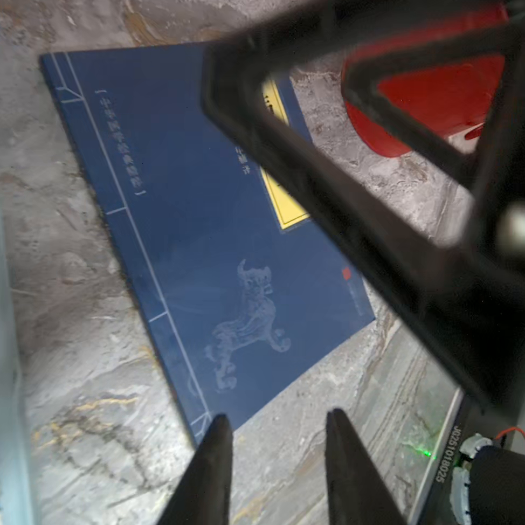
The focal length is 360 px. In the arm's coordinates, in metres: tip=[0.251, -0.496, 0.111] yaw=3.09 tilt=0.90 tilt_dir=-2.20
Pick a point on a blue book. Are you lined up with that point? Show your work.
Blue book: at (208, 236)
Spot straight below the gripper: (158, 384)
Gap right in the image ≈ 0.018 m
Gap up in the image ≈ 0.066 m
Image right, in the arm's axes = (cos(yaw), sin(yaw)) = (cos(3.09), sin(3.09)) = (-0.999, 0.052)
Image up, in the arm's axes = (-sin(yaw), cos(yaw)) = (-0.052, -0.999)
Move = gap right × image right + gap up × image up = 0.018 × (-0.999, 0.052) + 0.066 × (-0.052, -0.999) = (-0.021, -0.065) m
New position = tip + move = (0.251, -0.496) + (-0.021, -0.065) = (0.230, -0.561) m
Distance to move = √((-0.021)² + (-0.065)²) = 0.068 m
Lined up (within 0.02 m)? 0.068 ≥ 0.02, so no
